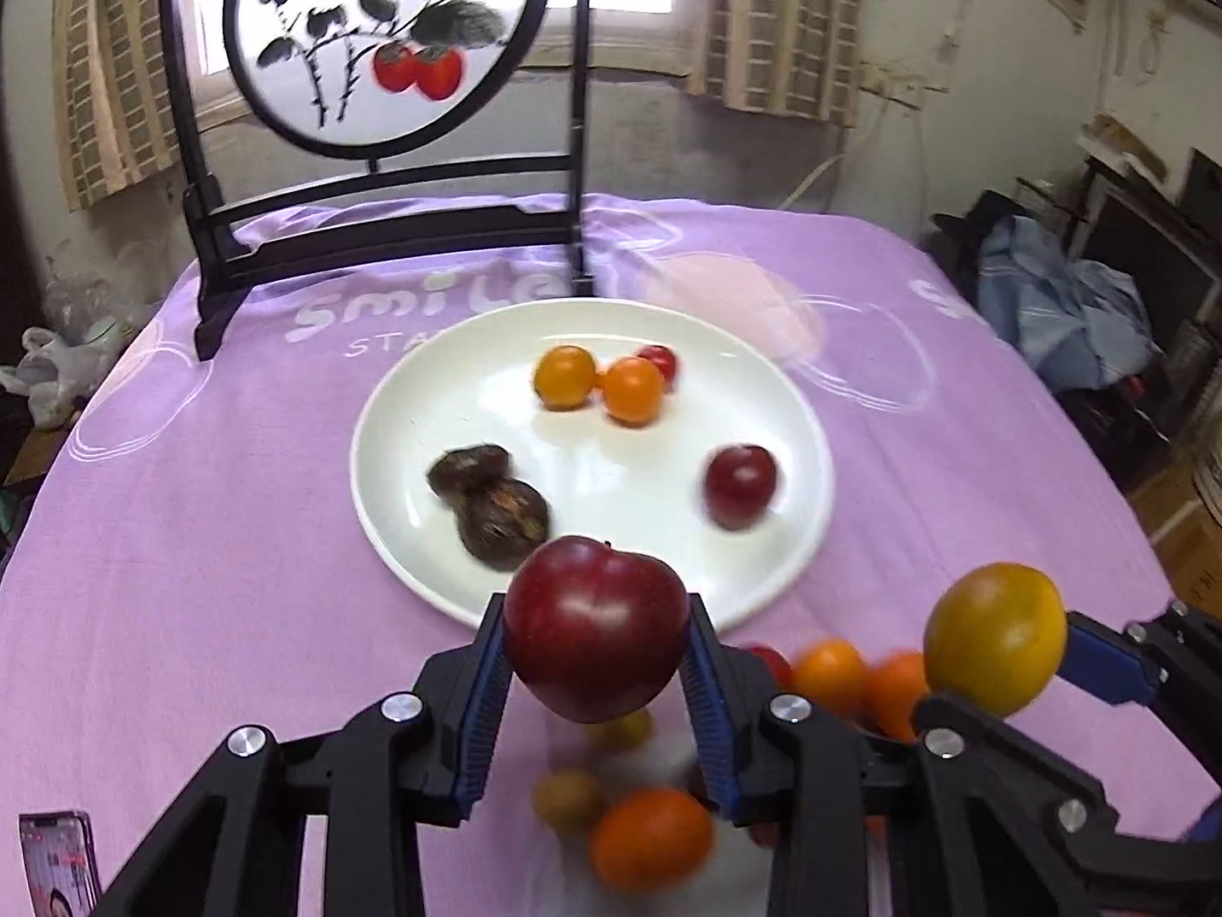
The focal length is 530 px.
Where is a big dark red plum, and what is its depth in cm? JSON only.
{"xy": [596, 627], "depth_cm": 9.3}
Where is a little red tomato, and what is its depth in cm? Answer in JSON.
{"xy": [659, 360], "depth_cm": 31.9}
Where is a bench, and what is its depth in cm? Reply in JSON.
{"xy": [174, 534], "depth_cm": 24.2}
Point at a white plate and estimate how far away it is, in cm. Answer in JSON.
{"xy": [447, 397], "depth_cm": 31.5}
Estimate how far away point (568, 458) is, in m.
0.294
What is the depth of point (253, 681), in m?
0.198
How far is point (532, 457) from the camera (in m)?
0.294
